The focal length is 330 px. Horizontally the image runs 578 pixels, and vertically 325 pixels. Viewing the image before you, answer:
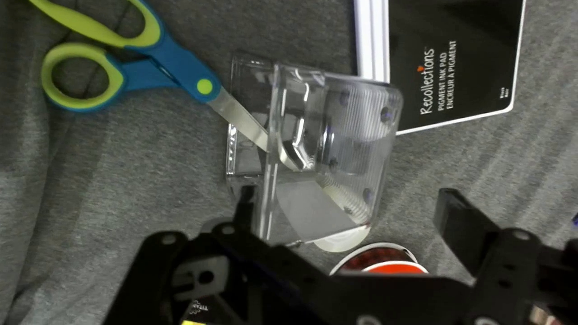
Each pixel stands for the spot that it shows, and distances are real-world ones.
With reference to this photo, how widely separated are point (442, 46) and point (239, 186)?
187 mm

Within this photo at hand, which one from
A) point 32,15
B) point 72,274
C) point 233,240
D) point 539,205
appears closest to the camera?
point 233,240

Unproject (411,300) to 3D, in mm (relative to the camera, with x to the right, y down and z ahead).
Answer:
(32, 36, 86)

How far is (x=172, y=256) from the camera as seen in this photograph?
0.099 metres

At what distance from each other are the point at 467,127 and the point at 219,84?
0.690 ft

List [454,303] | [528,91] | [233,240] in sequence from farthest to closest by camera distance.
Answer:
1. [528,91]
2. [233,240]
3. [454,303]

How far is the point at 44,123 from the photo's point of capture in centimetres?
21.2

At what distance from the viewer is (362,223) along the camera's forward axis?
205 mm

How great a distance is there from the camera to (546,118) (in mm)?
300

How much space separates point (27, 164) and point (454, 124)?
317mm

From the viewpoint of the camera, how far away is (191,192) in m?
0.261

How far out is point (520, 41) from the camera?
0.268 metres

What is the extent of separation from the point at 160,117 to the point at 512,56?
10.64 inches

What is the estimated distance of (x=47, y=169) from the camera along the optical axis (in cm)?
23.4

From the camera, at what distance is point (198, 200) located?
0.869 feet

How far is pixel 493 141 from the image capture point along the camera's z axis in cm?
29.6

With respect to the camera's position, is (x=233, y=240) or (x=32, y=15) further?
(x=32, y=15)

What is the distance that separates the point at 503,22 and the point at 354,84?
0.495 ft

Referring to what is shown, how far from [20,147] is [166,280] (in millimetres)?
184

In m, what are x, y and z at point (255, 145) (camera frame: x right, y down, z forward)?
(-0.026, -0.015, 0.259)

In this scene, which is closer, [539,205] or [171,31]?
[171,31]

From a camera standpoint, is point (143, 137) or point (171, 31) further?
point (143, 137)

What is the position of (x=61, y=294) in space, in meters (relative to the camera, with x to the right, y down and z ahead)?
(-0.183, 0.105, 0.267)
